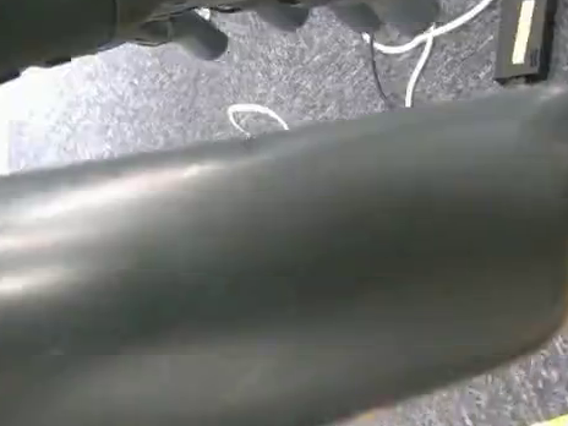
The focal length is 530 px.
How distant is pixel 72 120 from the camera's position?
1.36 m

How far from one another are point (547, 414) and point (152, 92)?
91.6 centimetres

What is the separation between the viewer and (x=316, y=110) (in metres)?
0.74

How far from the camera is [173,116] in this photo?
1.01 meters

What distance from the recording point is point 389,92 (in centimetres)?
65.7

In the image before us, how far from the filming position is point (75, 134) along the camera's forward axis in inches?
52.61

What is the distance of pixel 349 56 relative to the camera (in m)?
0.72

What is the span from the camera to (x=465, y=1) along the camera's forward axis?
1.962 feet

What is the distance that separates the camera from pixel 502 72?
1.751 feet

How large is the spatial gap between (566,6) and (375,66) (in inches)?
9.11

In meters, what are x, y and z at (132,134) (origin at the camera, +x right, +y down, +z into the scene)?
(-0.316, -0.164, 1.113)

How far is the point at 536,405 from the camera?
0.47 meters

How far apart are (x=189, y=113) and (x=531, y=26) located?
0.61 metres

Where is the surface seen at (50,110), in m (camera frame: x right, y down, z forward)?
(-0.651, -0.284, 1.489)

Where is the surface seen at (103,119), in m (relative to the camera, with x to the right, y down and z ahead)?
(-0.417, -0.216, 1.233)
